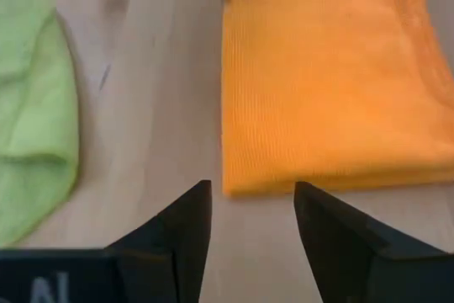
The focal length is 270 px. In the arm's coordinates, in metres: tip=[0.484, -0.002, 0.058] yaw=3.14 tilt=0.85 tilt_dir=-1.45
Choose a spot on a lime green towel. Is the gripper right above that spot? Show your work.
Lime green towel: at (18, 87)
Going straight down, the gripper lands at: (263, 230)
Gap right in the picture ≈ -0.195 m
Gap up in the picture ≈ 0.117 m
Picture right, in the arm's axes = (cos(yaw), sin(yaw)) = (cos(3.14), sin(3.14)) = (-1.000, 0.002)
Picture up, in the arm's axes = (-sin(yaw), cos(yaw)) = (-0.002, -1.000)
Move = gap right × picture right + gap up × picture up = -0.195 × (-1.000, 0.002) + 0.117 × (-0.002, -1.000) = (0.195, -0.117) m
Target = tip + move = (0.484, -0.002) + (0.195, -0.117) = (0.679, -0.119) m
Distance to move = √(0.195² + (-0.117)²) = 0.227 m
Lined up (within 0.02 m)? 0.227 ≥ 0.02, so no
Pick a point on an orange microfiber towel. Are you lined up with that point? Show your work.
Orange microfiber towel: at (350, 118)
Going straight down, the gripper lands at: (263, 230)
Gap right in the picture ≈ 0.056 m
Gap up in the picture ≈ 0.061 m
Picture right, in the arm's axes = (cos(yaw), sin(yaw)) = (cos(3.14), sin(3.14)) = (-1.000, 0.002)
Picture up, in the arm's axes = (-sin(yaw), cos(yaw)) = (-0.002, -1.000)
Move = gap right × picture right + gap up × picture up = 0.056 × (-1.000, 0.002) + 0.061 × (-0.002, -1.000) = (-0.056, -0.061) m
Target = tip + move = (0.484, -0.002) + (-0.056, -0.061) = (0.428, -0.063) m
Distance to move = √((-0.056)² + (-0.061)²) = 0.083 m
Lined up (within 0.02 m)? 0.083 ≥ 0.02, so no
